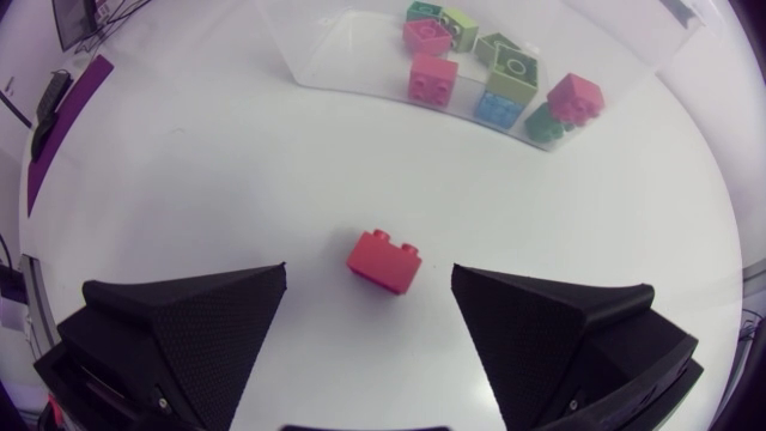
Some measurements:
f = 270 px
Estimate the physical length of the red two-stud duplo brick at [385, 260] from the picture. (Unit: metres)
0.032 meters.

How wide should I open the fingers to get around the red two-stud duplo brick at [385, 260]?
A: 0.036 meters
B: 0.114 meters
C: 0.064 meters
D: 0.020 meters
D

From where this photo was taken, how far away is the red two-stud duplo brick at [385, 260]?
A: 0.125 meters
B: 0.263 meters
A

